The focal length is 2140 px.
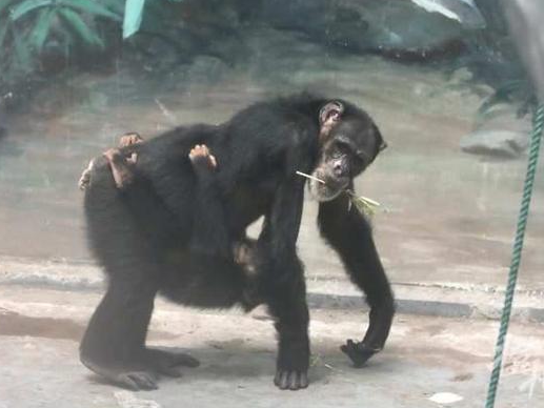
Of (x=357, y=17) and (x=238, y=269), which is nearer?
(x=238, y=269)

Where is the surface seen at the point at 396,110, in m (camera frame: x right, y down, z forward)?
(0.61, -0.46, 10.45)

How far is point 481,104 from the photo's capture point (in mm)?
10296

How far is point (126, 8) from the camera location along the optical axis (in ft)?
34.8

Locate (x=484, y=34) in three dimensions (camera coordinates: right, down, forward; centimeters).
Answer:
(101, -81, 1016)

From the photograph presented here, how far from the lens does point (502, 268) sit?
1052 centimetres

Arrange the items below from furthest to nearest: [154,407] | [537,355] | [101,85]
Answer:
[101,85]
[537,355]
[154,407]

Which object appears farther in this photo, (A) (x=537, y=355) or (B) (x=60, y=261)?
(B) (x=60, y=261)

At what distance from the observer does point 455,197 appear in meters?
10.5

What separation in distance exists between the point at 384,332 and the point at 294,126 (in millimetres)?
1279

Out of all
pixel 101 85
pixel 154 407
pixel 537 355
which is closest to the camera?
pixel 154 407

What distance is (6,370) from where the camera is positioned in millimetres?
8283

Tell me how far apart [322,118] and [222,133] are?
381mm

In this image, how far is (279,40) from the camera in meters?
10.5

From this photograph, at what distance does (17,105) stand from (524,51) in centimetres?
939

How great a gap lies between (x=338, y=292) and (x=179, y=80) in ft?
4.39

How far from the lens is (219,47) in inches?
415

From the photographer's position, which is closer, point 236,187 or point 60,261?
point 236,187

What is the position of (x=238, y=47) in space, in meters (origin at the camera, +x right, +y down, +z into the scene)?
(-0.17, -0.77, 10.53)

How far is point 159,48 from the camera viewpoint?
10.7 metres

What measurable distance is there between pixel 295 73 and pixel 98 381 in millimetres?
2813

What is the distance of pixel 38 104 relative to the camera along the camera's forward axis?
36.0 feet

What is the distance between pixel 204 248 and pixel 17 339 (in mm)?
1747
